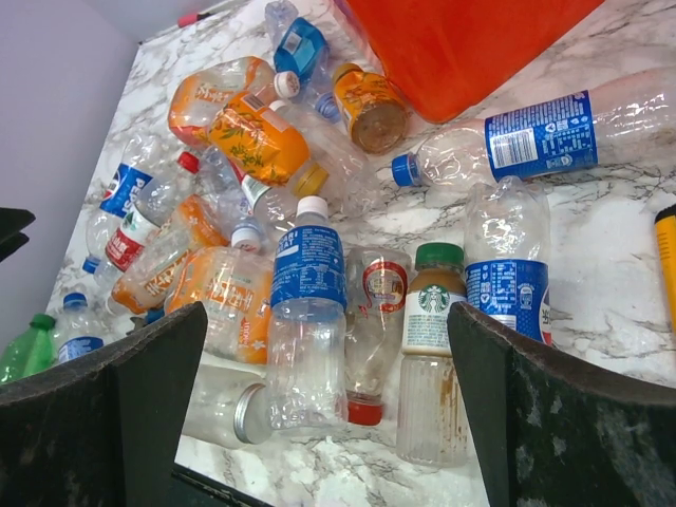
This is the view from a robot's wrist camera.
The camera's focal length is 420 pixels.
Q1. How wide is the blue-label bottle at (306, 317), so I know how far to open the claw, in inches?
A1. 2.4 inches.

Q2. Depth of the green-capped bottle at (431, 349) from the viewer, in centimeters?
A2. 31.2 centimeters.

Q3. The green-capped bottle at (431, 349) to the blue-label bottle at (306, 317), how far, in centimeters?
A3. 10.2 centimeters.

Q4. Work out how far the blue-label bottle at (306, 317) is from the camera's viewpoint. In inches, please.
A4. 13.4 inches.

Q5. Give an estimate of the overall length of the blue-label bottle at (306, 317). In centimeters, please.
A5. 20.4 centimeters.

